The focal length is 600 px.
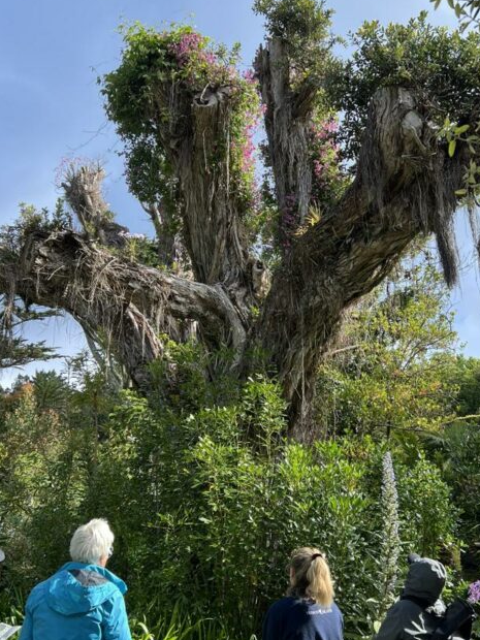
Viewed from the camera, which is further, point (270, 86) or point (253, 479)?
point (270, 86)

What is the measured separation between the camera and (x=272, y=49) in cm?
1130

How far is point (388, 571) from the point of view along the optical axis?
14.1 ft

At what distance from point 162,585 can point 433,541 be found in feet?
8.23

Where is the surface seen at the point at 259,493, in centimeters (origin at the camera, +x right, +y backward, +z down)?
(16, -489, 143)

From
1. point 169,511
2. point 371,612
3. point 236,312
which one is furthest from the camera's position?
point 236,312

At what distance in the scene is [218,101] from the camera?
29.2ft

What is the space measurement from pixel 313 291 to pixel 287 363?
994 mm

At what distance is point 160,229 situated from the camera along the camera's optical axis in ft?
39.0

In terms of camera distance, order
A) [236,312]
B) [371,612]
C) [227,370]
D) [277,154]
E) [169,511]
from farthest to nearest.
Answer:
[277,154]
[236,312]
[227,370]
[169,511]
[371,612]

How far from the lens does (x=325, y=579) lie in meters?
2.97

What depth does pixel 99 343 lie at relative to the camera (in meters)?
8.20

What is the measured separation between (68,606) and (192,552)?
2.42 m

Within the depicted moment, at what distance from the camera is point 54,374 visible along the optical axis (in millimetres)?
18635

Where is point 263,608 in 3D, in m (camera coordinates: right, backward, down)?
(0.20, -5.03, 2.43)

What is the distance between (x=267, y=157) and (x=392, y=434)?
5567mm

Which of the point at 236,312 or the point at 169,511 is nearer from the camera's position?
the point at 169,511

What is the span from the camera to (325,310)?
760cm

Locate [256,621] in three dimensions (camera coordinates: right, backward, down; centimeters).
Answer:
(14, -495, 250)

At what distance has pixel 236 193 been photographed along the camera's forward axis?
9499mm

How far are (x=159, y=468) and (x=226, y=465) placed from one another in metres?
0.89

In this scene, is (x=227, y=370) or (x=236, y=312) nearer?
(x=227, y=370)

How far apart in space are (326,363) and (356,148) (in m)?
2.93
